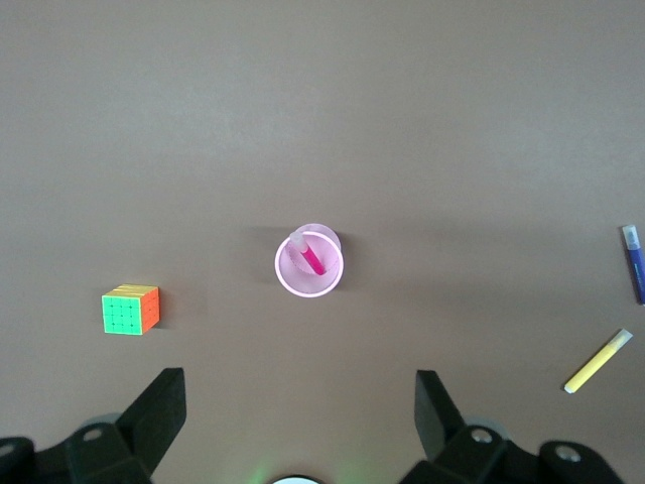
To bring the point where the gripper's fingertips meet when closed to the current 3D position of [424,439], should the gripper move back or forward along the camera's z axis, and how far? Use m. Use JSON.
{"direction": "back", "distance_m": 0.031}

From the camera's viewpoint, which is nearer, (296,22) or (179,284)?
(296,22)

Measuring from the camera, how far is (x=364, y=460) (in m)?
0.68

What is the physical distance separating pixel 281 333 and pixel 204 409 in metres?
0.20

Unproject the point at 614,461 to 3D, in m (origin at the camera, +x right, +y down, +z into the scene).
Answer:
(0.485, 0.360, 0.651)

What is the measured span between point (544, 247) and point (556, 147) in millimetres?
148

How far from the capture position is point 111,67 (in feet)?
1.89

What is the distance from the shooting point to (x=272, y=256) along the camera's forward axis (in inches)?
24.28

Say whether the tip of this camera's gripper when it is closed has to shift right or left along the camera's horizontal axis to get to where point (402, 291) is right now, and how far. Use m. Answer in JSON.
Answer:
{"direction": "right", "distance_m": 0.132}

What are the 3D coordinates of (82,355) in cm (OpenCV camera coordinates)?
(-41.9, 18.8, 66.7)

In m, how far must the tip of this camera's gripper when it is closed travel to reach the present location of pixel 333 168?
0.46

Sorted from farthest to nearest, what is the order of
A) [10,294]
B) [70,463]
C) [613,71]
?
1. [10,294]
2. [613,71]
3. [70,463]

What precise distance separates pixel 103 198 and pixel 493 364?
679 mm

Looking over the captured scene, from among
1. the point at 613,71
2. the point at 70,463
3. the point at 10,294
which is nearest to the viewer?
the point at 70,463

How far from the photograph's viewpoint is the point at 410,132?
570 mm

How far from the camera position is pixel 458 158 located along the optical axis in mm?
573

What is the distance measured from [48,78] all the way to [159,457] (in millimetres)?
665

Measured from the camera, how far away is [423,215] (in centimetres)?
59.2

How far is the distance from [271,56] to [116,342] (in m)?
0.53

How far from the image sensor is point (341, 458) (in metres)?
0.68

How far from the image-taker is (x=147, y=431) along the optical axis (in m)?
0.12

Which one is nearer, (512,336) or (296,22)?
(296,22)

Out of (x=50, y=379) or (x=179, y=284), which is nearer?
(x=179, y=284)

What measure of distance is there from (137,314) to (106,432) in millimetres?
530

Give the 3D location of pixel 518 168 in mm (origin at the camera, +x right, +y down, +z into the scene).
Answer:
(284, -114, 571)

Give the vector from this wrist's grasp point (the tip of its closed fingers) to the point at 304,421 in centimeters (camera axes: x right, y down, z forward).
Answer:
(-2.5, 24.0, 50.5)

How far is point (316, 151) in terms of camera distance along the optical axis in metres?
0.58
